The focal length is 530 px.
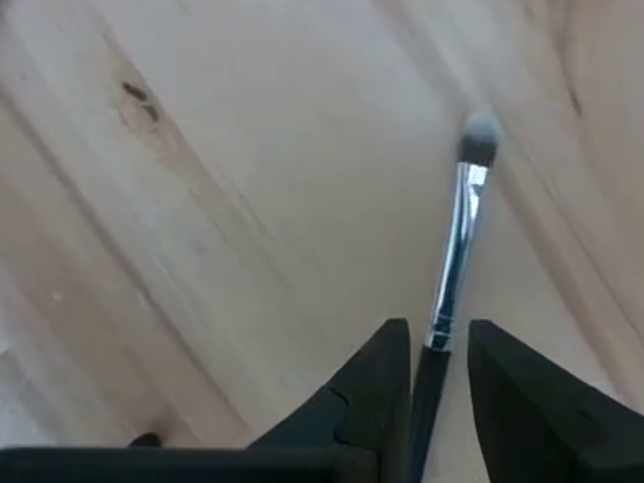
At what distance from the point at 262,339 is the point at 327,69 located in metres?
0.06

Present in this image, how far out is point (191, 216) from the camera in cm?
12.2

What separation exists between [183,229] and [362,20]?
0.06m

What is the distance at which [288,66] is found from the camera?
0.379 ft

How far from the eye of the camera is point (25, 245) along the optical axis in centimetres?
12.7

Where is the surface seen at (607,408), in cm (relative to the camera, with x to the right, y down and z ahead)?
(3.6, 2.1, 6.4)

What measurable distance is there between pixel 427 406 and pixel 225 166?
70 mm

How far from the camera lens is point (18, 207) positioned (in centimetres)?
12.6

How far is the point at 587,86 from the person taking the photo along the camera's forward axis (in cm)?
10.8

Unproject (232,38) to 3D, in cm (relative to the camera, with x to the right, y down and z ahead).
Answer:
(-1.9, -4.3, 11.6)

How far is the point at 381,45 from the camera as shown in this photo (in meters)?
0.11

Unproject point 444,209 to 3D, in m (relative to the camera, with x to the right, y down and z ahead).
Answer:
(0.027, -0.007, 0.115)

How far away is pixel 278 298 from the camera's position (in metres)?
0.12

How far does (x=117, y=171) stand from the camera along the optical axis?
0.402 feet

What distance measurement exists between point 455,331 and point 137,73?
8.9 cm

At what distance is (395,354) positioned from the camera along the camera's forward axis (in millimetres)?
85

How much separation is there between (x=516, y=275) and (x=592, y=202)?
0.02 meters
